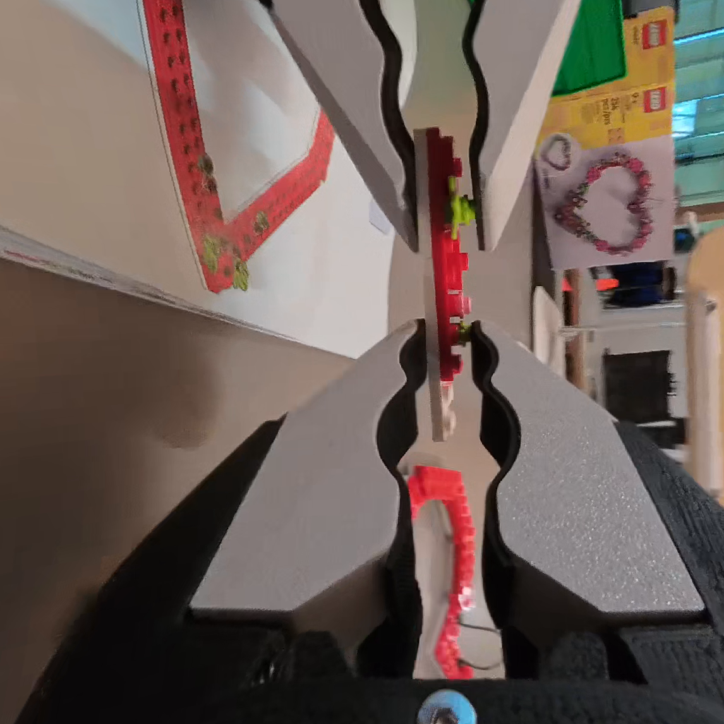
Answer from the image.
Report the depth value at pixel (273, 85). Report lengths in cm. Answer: I'd say 17.7 centimetres.
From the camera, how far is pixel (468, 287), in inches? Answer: 13.5 inches.
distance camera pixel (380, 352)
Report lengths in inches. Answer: The camera is 4.6 inches from pixel (380, 352).
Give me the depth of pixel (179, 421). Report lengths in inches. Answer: About 5.7 inches from the camera.
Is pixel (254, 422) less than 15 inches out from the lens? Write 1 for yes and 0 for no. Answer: 1
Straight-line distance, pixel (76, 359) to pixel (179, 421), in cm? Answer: It comes to 3.0 centimetres.
